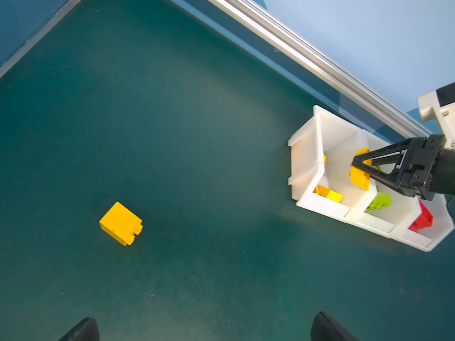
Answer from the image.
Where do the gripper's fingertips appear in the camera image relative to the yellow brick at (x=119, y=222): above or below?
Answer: Below
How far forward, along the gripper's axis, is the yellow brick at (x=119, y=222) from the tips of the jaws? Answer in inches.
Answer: 5.8 in
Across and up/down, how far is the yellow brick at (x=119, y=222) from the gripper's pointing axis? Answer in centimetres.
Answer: Left: 10.0 cm; down: 5.5 cm
